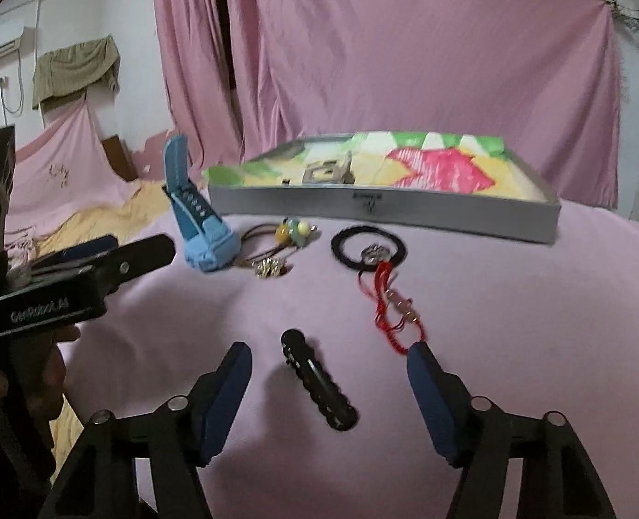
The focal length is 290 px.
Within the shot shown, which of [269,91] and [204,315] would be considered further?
[269,91]

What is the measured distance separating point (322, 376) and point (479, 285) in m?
0.11

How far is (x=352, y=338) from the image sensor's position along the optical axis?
14.3cm

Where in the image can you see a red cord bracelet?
(392, 313)

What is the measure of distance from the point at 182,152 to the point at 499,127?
1006 mm

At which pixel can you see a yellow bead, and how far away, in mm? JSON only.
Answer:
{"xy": [282, 233], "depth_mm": 222}

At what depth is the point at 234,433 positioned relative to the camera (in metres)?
0.10

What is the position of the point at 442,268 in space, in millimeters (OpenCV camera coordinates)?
(83, 5, 180)

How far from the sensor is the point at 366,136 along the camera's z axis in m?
0.42

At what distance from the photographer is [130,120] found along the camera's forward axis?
1.79 m

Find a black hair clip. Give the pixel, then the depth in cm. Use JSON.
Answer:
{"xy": [318, 385], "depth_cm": 11.9}

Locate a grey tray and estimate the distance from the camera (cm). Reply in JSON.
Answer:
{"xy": [417, 214], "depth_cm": 21.4}

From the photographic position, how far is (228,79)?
1222mm

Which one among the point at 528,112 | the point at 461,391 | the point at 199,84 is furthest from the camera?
the point at 199,84

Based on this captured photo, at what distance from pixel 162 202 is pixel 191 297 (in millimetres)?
1591

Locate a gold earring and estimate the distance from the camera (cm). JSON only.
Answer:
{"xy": [269, 266], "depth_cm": 20.0}

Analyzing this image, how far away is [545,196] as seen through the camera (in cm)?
19.9

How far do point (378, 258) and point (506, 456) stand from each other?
15.2 cm

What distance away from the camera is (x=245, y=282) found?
7.69 inches

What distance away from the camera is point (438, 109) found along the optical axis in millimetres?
833

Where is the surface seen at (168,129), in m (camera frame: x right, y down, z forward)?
(-1.064, -0.930, 1.659)

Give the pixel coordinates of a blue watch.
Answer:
(201, 235)

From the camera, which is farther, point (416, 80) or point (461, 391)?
point (416, 80)
